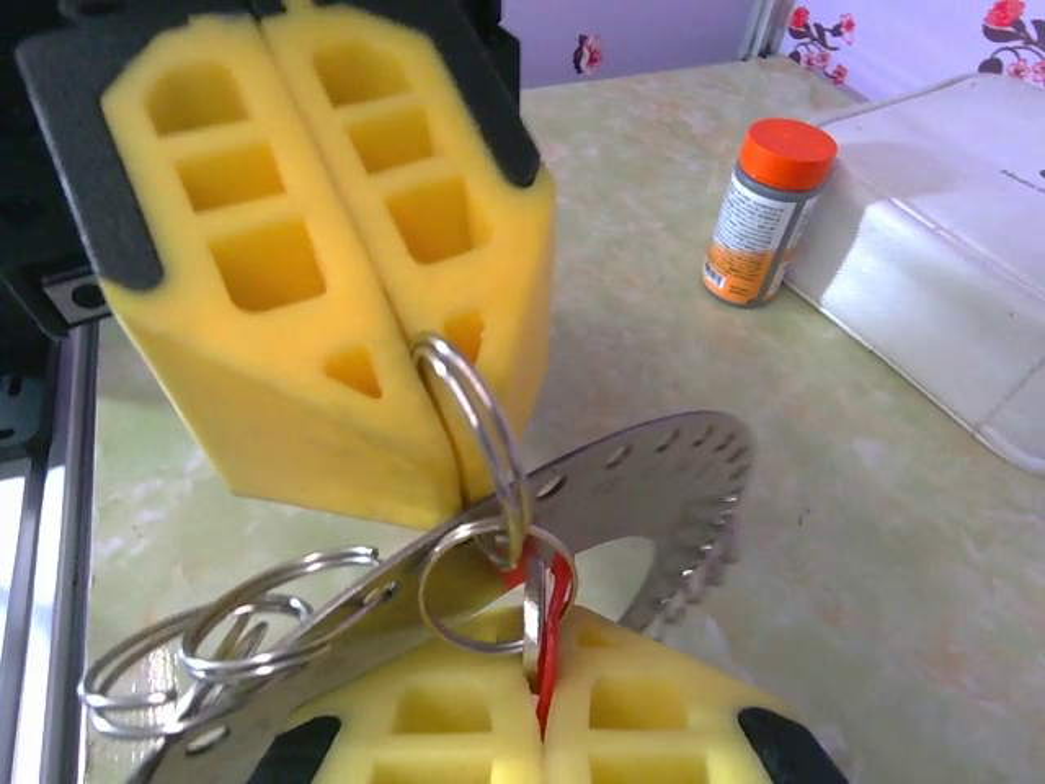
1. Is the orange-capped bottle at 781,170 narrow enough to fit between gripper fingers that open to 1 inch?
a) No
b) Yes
a
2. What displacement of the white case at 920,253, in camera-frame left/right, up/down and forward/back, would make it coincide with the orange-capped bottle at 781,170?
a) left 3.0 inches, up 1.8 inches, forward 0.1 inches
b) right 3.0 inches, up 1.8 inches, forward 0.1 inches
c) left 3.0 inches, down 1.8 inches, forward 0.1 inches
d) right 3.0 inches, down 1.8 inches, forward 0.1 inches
a
